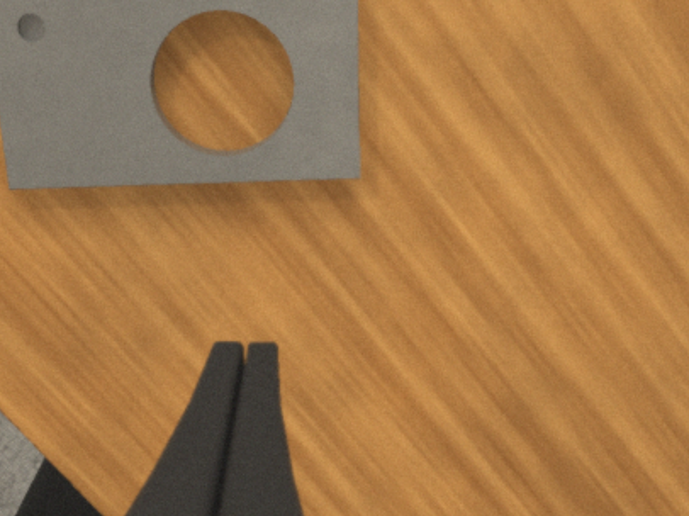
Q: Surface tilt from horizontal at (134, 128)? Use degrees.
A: 0 deg
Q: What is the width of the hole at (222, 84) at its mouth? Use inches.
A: 1.8 inches
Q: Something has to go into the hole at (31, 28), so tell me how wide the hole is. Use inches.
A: 0.4 inches
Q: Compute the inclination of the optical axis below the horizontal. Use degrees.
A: 72 deg
